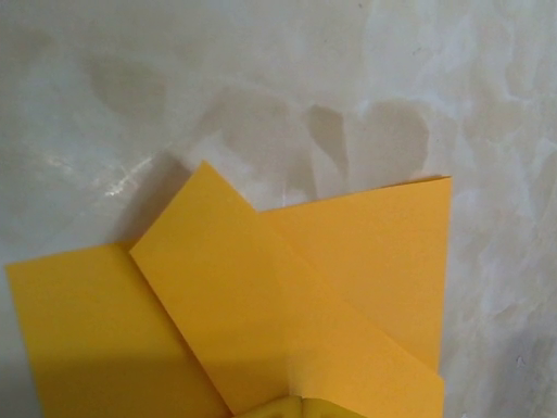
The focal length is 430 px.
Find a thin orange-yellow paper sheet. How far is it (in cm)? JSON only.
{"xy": [273, 333], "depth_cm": 8.0}
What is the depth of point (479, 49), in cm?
10.6
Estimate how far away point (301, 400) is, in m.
0.088
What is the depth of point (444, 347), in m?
0.140
